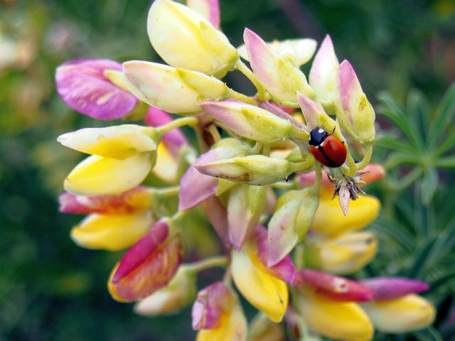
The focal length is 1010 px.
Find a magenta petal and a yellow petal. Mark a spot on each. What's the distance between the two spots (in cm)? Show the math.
Magenta petal: pixel (93, 89), depth ≈ 15.0 cm
Yellow petal: pixel (109, 141), depth ≈ 14.3 cm
Offset in the image plane ≈ 0.8 cm
Depth offset = 15.0 - 14.3 = 0.7 cm
Straight-line distance = sqrt(offset in the image plane^2 + depth offset^2) = sqrt(0.8^2 + 0.7^2) = 1.1 cm
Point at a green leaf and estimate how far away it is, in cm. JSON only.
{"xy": [398, 118], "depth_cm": 18.1}
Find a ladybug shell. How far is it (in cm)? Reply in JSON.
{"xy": [330, 152], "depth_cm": 12.8}
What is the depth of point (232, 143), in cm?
14.0
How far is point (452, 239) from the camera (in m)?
0.180
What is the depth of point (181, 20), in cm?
14.3
